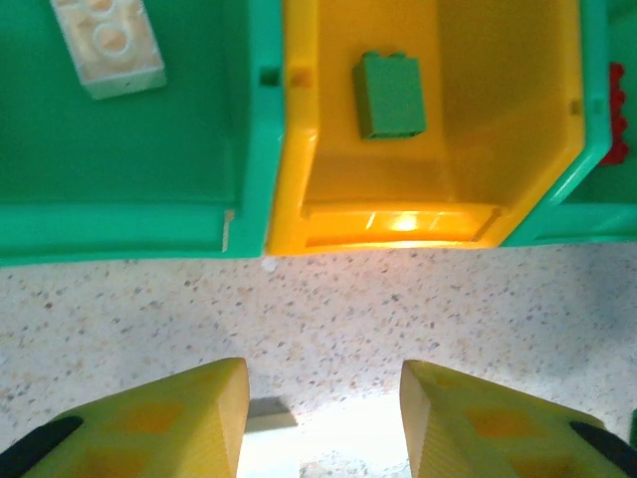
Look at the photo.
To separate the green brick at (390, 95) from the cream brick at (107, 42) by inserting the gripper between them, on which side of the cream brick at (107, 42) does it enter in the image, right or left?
Right.
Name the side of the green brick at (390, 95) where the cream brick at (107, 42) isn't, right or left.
Right.
